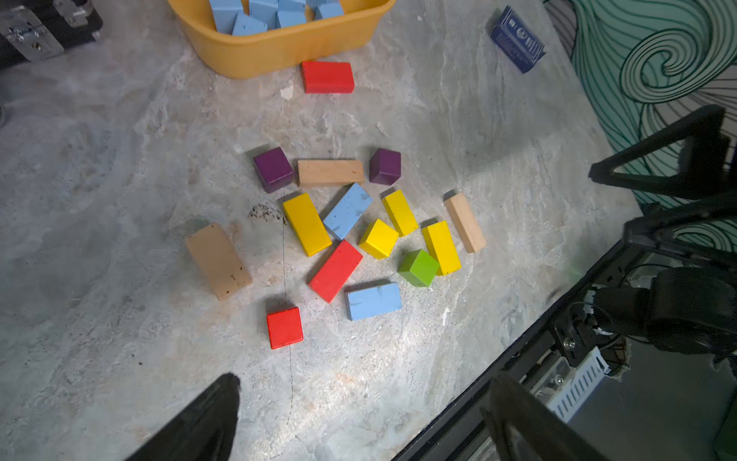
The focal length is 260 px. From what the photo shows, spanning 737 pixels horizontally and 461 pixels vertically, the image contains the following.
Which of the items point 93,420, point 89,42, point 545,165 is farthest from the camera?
point 545,165

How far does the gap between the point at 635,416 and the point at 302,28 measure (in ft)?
2.208

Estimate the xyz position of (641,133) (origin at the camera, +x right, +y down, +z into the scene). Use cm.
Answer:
(54.6, -18.6, 50.6)

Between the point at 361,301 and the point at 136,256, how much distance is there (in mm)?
213

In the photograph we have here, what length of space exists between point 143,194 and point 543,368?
51.6cm

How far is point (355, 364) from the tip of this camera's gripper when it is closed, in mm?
203

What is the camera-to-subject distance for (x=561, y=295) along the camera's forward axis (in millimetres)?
396

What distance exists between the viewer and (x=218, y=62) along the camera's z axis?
0.254m

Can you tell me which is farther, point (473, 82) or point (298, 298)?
point (473, 82)

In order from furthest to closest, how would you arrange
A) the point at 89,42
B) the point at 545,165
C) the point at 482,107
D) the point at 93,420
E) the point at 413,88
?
the point at 545,165, the point at 482,107, the point at 413,88, the point at 89,42, the point at 93,420

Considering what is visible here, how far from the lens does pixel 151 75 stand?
25.9cm

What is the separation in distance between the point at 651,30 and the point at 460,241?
1.690 feet

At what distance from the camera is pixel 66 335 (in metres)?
0.209

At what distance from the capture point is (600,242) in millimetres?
447

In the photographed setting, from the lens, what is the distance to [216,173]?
0.871 ft

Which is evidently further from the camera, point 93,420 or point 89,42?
point 89,42

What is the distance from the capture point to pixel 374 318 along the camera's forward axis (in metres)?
0.295

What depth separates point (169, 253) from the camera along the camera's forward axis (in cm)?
24.1

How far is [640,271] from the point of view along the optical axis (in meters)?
0.454

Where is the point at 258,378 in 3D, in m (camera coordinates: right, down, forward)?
(-0.101, 0.129, 0.249)

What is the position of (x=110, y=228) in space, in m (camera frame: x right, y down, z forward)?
(-0.226, -0.005, 0.230)

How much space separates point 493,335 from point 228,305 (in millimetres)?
324

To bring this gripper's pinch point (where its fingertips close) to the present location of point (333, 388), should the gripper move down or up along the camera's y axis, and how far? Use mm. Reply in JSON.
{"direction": "down", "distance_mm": 99}

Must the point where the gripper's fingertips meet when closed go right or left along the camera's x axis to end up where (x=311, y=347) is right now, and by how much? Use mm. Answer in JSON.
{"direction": "left", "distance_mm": 55}

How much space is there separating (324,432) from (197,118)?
326 mm

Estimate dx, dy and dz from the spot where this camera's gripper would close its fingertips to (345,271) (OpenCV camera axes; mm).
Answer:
(-20, -14, 183)

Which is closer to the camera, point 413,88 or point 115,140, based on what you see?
point 115,140
